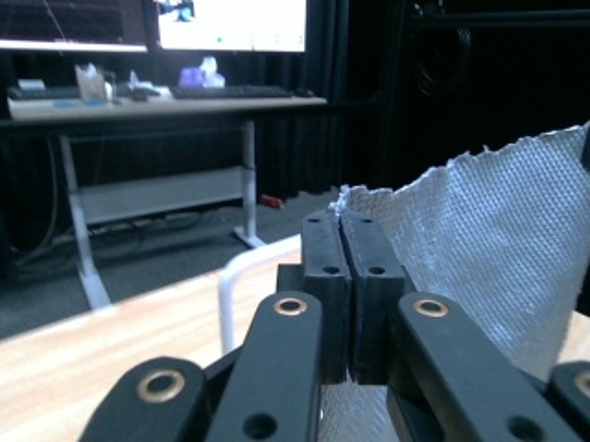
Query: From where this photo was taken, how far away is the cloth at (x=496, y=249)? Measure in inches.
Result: About 8.1 inches from the camera.
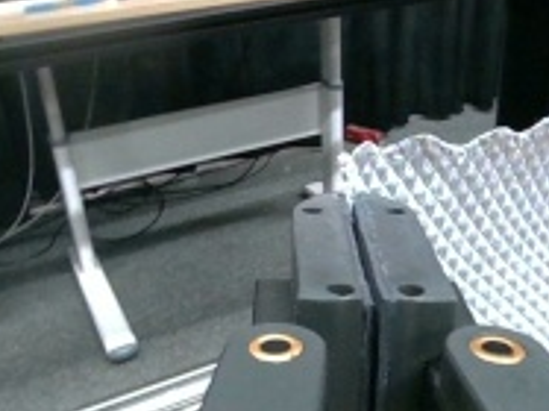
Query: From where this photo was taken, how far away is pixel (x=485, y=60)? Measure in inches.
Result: About 98.9 inches from the camera.
